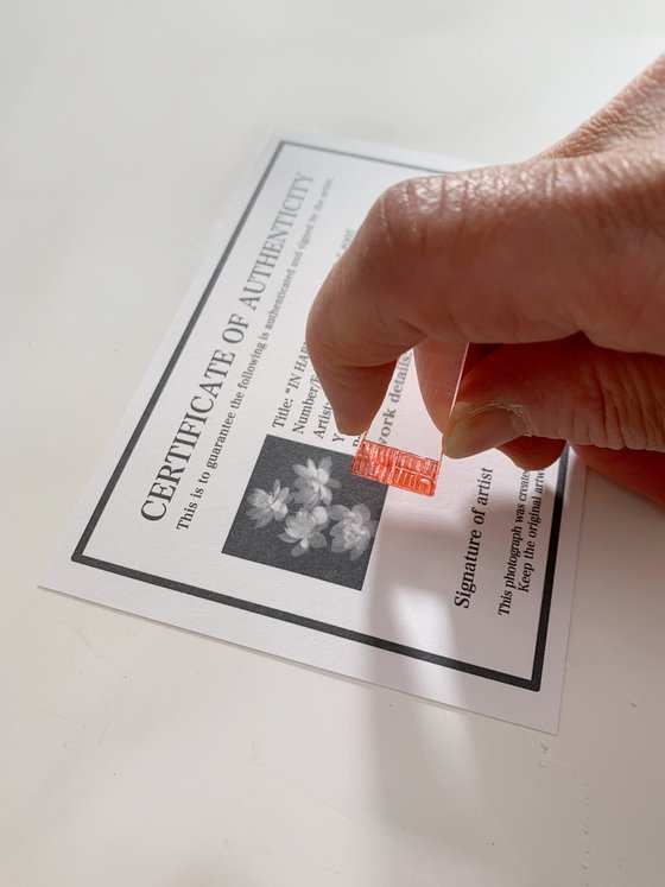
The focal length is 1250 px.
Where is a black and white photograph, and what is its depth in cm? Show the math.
Position in the image: (308, 514)
Edges: (247, 485), (372, 545)
Size in the image = √((372 − 247)² + (545 − 485)²) = 139 px
Physical size ≈ 2.9 cm
Depth = focal length × physical size ÷ size in the image = 1250 × 2.9 ÷ 139 = 26.1 cm
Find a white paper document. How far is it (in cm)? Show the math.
Position in the image: (291, 495)
Edges: (191, 291), (538, 728)
Size in the image = √((538 − 191)² + (728 − 291)²) = 558 px
Physical size ≈ 11.6 cm
Depth = focal length × physical size ÷ size in the image = 1250 × 11.6 ÷ 558 = 26.0 cm
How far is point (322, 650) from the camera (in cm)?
24.5
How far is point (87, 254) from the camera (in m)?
0.309
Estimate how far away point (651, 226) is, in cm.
21.2
